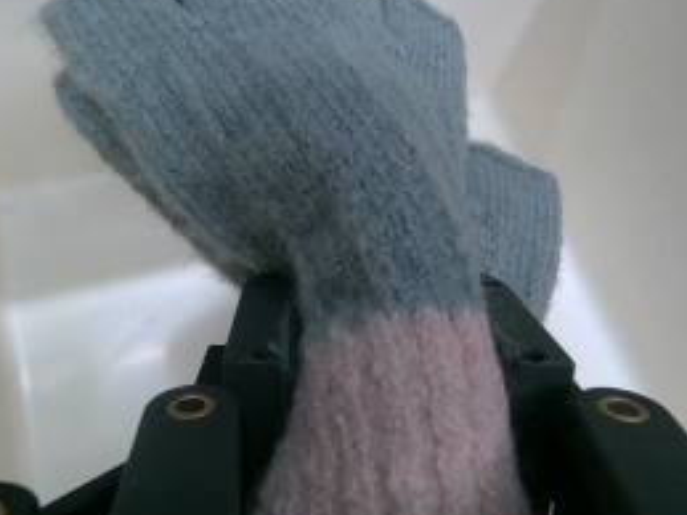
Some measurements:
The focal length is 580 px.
Of the surface at (499, 110) and the knitted grey glove at (316, 160), the shallower in depth is the knitted grey glove at (316, 160).
Looking through the camera, the surface at (70, 99) is about 10.5cm away.
distance from the knitted grey glove at (316, 160) to the surface at (70, 99) is roughly 5.0cm
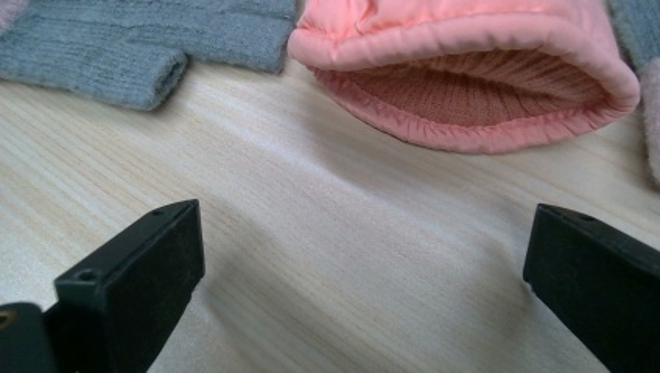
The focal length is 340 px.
Of the surface at (123, 55) and the surface at (523, 100), the shallower in depth is the surface at (523, 100).
Looking through the camera, the pink padded glove at (473, 86) is about 10.8cm away.
distance from the surface at (394, 50) to the pink padded glove at (473, 86) is roughly 4.1cm
